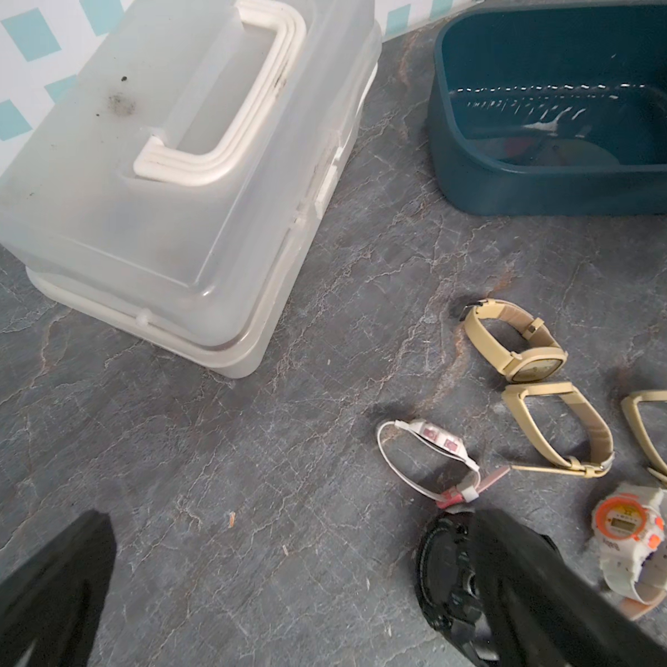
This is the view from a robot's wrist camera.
Give me the range from the camera to the black watch at pixel (x=448, y=571).
A) 19.8 cm
B) 41.3 cm
Answer:
A)
Along the gripper's own up/down axis, how far is the black watch at pixel (x=448, y=571) from the gripper's pointing line?
A) up 11.1 cm
B) down 11.1 cm
Answer:
B)
The teal box at pixel (x=554, y=185), left of the hand or right of it?
A) right
B) left
Answer:
A)
how far left-right is the black watch at pixel (x=448, y=571) relative to the hand
A) right 8.7 cm
B) left 8.7 cm
Answer:
A)
